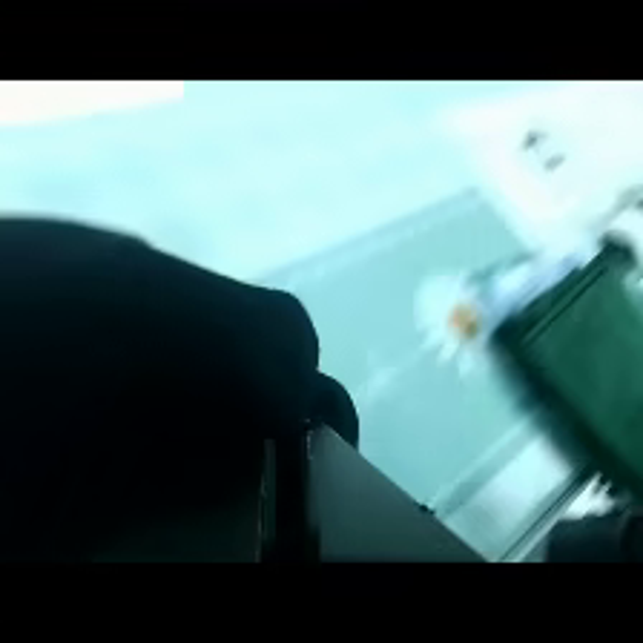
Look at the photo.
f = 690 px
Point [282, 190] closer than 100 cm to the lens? Yes.
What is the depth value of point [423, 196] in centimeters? It's about 75.5 cm away.
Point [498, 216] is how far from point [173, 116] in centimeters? About 39.3 cm.
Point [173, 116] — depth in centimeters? Looks like 62.7 cm.
